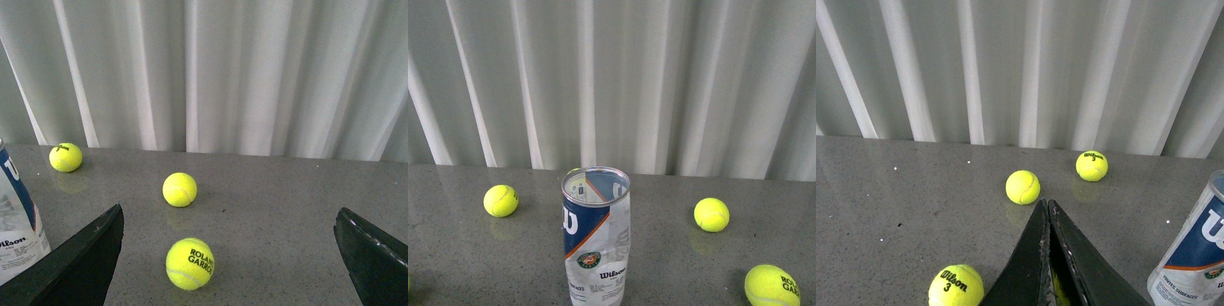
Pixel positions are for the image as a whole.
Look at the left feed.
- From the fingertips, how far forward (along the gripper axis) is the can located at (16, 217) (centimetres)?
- 13.7 cm
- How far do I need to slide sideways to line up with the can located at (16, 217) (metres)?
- 0.223 m to the left
